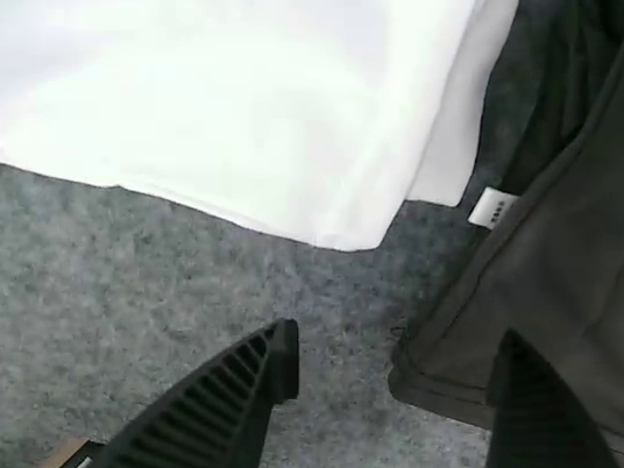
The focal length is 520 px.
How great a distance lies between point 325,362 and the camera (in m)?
0.224

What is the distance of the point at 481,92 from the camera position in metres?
0.166

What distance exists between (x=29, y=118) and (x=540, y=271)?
0.178 metres

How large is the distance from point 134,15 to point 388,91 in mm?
81

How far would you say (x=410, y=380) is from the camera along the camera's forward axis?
183mm

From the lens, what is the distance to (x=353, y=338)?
0.217 meters

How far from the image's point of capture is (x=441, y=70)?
16.3 centimetres

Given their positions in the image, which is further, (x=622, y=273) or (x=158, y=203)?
(x=158, y=203)

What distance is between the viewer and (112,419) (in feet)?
0.830

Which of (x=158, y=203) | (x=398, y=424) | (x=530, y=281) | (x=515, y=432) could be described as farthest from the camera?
(x=398, y=424)

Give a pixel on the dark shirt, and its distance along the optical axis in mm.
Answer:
(604,204), 154 mm

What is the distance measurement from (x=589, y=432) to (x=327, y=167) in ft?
0.390

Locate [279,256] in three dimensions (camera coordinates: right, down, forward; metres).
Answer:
(-0.012, 0.009, 0.201)

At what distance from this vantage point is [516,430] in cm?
8.9

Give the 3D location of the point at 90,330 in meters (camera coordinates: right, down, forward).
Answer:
(-0.094, 0.041, 0.228)

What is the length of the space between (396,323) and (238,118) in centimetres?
10.1

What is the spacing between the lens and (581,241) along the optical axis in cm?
16.1

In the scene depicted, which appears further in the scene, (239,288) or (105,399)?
(105,399)
